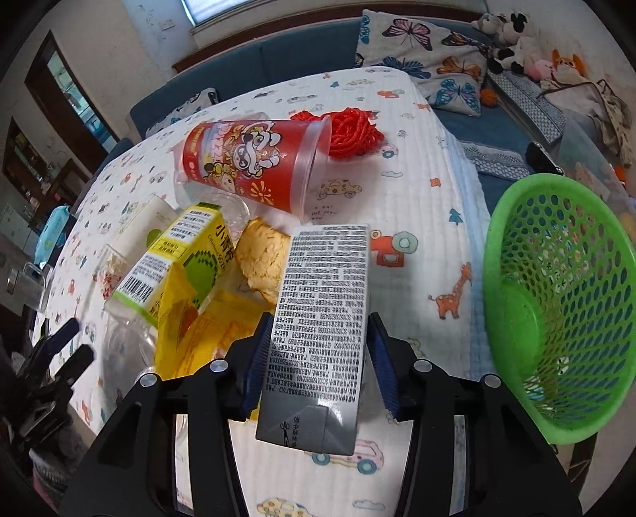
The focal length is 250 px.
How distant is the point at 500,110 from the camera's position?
0.707 m

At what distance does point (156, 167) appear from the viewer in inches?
15.30

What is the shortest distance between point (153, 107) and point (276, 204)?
1.653 m

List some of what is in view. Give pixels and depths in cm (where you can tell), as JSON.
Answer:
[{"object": "green mesh basket", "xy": [557, 302]}, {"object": "white milk carton", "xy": [324, 313], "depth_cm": 10.5}, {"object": "yellow-green juice box", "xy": [179, 259]}, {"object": "red printed cup", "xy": [258, 163], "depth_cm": 15.8}]

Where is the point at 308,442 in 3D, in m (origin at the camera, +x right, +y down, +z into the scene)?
(-0.005, 0.072, 0.075)

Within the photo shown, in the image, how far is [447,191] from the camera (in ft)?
0.657

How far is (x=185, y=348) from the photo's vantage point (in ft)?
0.435

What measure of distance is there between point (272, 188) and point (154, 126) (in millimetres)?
1549

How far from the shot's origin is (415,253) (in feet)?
0.594

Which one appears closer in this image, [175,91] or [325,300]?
[325,300]

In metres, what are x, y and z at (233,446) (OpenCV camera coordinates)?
(-0.066, 0.145, 0.137)

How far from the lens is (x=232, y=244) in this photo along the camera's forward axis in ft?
0.661

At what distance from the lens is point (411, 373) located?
0.070 metres

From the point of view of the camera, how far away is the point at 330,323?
0.334 feet

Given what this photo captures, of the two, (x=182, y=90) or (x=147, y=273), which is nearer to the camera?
(x=147, y=273)

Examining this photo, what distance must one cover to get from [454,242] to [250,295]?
173mm

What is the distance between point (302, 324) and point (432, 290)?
107 mm

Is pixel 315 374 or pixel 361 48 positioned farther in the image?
pixel 361 48
